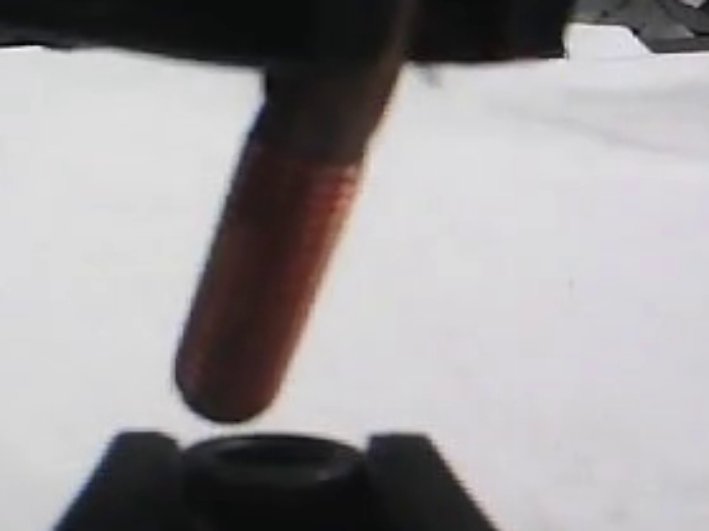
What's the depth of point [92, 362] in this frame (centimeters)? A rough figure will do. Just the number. 45
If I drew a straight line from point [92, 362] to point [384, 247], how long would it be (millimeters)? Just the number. 152
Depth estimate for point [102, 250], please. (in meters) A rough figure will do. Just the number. 0.51
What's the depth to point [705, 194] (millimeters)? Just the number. 637
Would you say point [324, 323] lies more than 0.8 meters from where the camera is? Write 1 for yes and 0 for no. 0
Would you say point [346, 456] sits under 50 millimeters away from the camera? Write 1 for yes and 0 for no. 0
